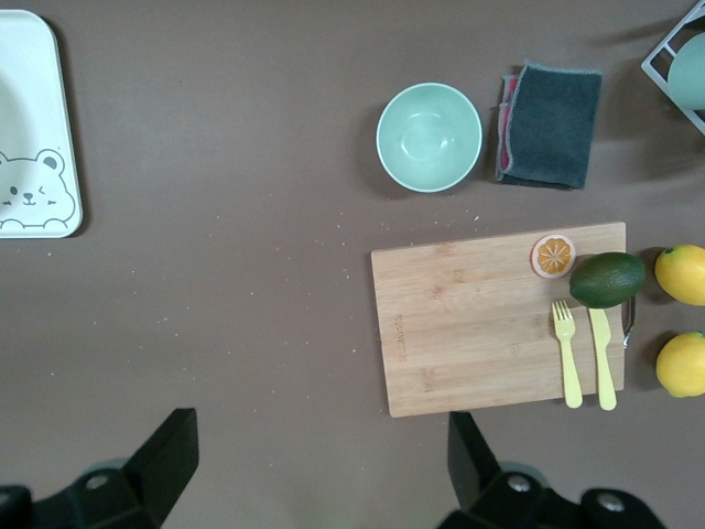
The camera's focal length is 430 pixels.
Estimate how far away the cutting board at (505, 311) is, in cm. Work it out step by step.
Physical size ≈ 23.6 cm
Edge pixels: (497, 237), (516, 403)
Apparent size = sqrt((516 - 497)^2 + (403 - 237)^2) = 167 px
Depth = focal length * physical size / apparent size = 430 * 23.6 / 167 = 60.8 cm
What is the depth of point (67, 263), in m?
0.571
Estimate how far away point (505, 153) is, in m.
0.514
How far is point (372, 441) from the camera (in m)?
0.622
